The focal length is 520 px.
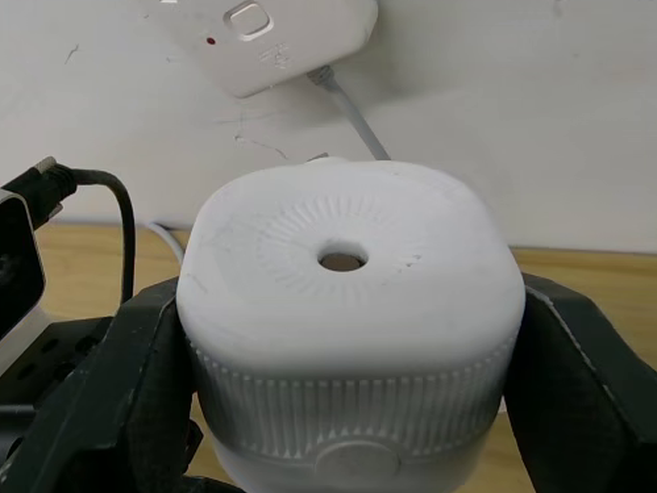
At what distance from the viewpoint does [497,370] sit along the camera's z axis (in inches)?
3.06

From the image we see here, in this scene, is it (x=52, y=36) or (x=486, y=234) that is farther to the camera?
(x=52, y=36)

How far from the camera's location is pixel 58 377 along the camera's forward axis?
0.14 metres

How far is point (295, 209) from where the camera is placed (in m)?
0.10

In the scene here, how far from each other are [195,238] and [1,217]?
2.89 inches

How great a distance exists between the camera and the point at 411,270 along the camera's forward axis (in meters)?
0.08

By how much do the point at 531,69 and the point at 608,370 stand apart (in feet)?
0.68

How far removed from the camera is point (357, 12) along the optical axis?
0.663ft

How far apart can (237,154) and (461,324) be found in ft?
0.96

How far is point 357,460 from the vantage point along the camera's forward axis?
0.08 metres

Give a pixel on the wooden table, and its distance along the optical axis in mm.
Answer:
(612,291), 300 mm

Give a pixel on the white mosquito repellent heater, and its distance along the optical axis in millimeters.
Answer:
(348, 330), 70 millimeters

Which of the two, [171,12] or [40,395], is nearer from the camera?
[40,395]

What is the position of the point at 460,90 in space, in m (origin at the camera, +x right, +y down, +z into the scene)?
(0.066, -0.079, 0.261)

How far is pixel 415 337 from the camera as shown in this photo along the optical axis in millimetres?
71

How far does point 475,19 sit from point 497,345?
192mm

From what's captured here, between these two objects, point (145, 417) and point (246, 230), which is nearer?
point (145, 417)

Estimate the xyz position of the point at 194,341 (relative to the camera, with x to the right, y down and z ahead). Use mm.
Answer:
(-20, 14, 76)

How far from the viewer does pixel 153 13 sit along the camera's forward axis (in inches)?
8.46
